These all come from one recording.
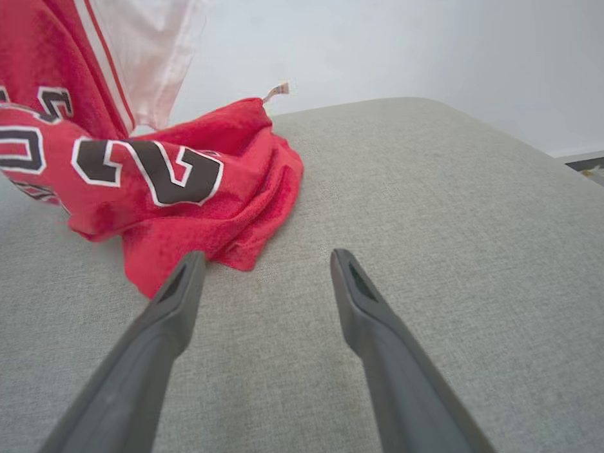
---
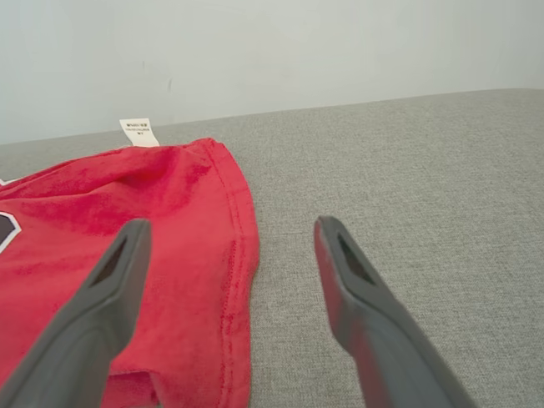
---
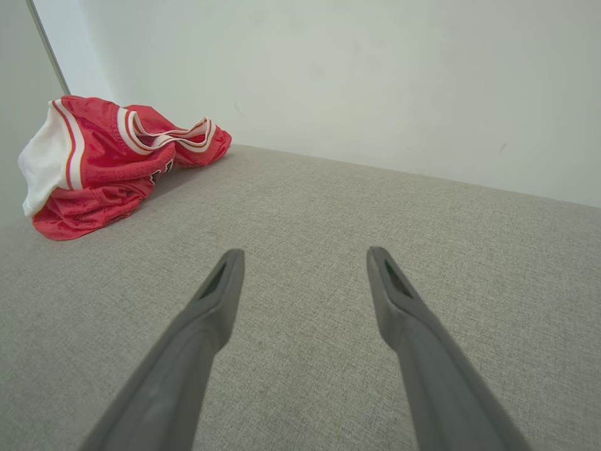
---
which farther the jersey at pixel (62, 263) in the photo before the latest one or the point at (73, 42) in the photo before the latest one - the point at (73, 42) in the photo before the latest one
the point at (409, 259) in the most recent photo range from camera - 0.23m
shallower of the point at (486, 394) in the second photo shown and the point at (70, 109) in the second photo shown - the point at (486, 394) in the second photo shown
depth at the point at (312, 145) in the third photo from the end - 0.35m
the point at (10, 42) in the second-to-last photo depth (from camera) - 0.60m
